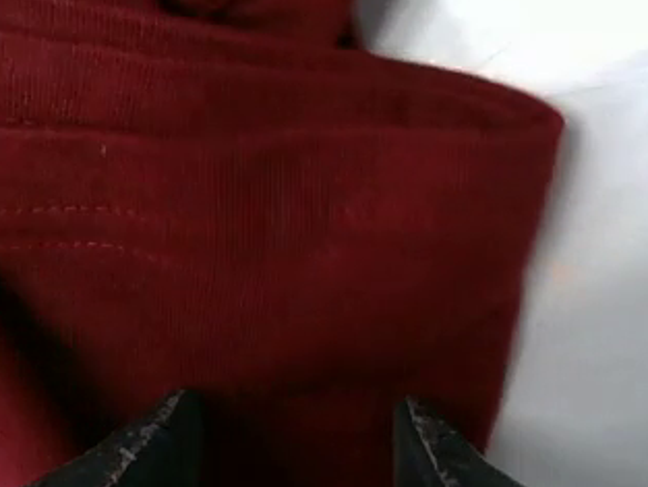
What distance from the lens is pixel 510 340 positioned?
0.465 ft

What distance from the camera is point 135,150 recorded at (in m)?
0.127

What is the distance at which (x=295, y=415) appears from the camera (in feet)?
0.484

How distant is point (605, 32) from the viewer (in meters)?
0.120

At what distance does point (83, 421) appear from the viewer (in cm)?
14.7

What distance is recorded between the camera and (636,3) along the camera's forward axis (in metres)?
0.117

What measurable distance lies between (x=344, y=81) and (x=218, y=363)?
2.09 inches

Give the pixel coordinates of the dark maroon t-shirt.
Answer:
(90,168)

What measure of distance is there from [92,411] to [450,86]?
0.085m

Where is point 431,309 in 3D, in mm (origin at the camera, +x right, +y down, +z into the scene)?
(18, 11, 137)

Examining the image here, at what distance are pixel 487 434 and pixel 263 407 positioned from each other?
42 mm

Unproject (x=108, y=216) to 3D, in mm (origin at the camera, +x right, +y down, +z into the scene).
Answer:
(-35, -4, 131)

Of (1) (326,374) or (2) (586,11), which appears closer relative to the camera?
(2) (586,11)

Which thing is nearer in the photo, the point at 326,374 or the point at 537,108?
the point at 537,108

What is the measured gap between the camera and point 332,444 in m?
0.150

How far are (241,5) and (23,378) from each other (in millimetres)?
70

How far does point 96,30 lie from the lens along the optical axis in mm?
122
